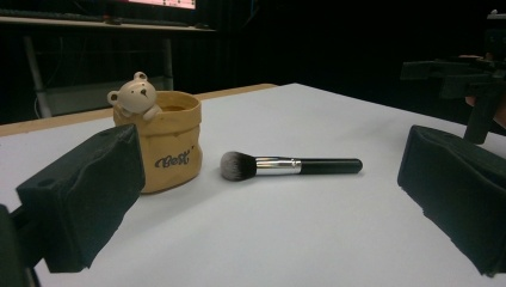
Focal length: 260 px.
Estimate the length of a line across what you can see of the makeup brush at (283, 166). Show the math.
Actual span ≈ 16.3 cm
Edge pixels: (221, 166), (362, 166)
Apparent span = 362 - 221 = 141 px
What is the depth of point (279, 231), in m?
0.210
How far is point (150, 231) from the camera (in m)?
0.198
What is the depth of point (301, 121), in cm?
46.1
